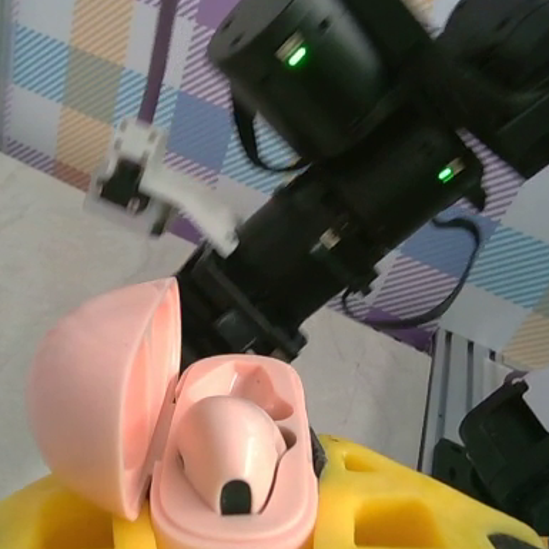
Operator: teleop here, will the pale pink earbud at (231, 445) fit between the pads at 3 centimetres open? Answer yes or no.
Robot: Yes.
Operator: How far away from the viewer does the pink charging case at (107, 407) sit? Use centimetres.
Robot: 5.9
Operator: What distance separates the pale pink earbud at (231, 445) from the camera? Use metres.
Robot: 0.063
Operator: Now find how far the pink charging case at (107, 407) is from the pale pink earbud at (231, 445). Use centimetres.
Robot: 1.5
